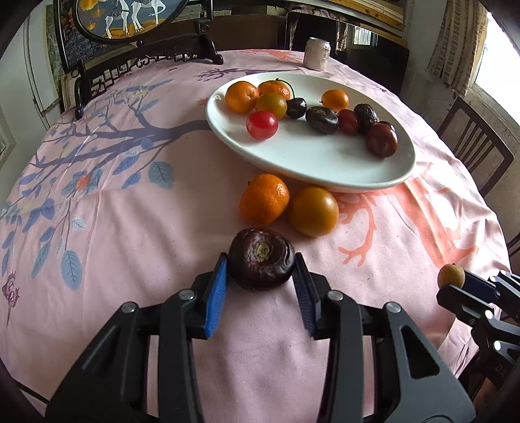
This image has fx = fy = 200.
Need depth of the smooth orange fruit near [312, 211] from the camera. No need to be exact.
roughly 0.13 m

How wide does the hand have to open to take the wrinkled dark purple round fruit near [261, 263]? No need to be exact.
roughly 0.04 m

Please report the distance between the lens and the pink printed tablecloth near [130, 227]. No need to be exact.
roughly 0.14 m

